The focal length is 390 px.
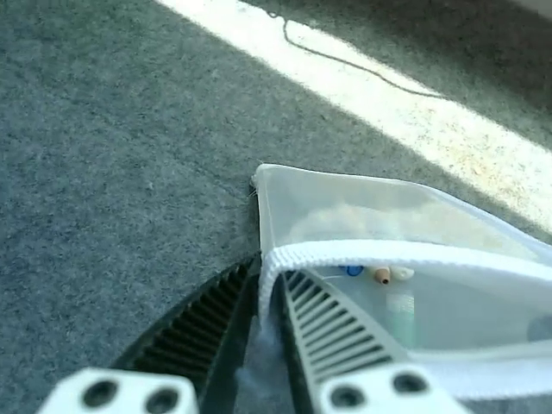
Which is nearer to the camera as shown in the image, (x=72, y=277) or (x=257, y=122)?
(x=72, y=277)

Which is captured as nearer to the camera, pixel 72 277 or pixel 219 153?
pixel 72 277

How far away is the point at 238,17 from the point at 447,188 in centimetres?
23.5

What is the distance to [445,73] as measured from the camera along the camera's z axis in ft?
1.152

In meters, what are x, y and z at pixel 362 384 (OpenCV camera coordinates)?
(0.016, 0.033, 0.073)

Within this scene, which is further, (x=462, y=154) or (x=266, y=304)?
(x=462, y=154)

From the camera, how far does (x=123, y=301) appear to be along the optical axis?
0.913ft

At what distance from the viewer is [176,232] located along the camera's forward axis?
0.294 metres

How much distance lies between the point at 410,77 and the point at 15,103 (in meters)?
0.332

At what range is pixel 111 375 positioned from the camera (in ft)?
0.249

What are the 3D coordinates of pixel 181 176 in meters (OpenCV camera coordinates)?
(-0.074, -0.025, 0.307)

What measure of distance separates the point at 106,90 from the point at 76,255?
0.449 feet

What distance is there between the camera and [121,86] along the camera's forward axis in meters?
0.324

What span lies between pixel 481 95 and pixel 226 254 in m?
0.264

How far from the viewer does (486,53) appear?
14.18 inches

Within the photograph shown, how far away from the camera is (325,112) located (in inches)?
13.05

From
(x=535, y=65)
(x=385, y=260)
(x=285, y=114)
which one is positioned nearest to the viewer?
(x=385, y=260)

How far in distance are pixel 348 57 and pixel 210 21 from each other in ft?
0.418

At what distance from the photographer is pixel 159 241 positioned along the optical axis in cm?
29.2

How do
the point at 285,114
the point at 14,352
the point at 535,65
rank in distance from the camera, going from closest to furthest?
the point at 14,352 < the point at 285,114 < the point at 535,65

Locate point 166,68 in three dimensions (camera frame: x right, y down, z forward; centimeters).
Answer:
(-9.2, -11.8, 33.2)

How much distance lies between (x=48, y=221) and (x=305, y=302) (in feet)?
0.832

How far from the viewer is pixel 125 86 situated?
12.76 inches
